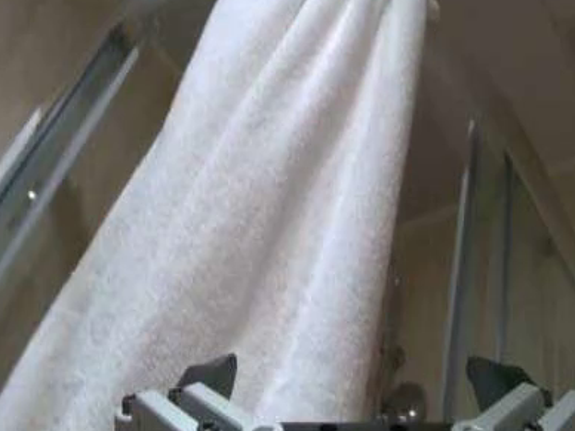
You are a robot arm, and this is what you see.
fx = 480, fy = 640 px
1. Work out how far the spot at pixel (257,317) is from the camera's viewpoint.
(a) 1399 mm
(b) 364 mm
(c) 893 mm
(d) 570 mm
b
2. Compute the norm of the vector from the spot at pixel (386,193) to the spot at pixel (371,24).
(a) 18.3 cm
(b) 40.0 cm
a
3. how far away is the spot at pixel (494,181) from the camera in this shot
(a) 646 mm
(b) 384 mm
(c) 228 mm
a
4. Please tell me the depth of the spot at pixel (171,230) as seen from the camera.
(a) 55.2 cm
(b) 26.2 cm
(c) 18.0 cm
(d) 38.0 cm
d
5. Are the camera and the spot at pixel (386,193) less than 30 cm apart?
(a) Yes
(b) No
b
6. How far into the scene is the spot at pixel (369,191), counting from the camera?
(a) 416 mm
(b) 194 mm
a
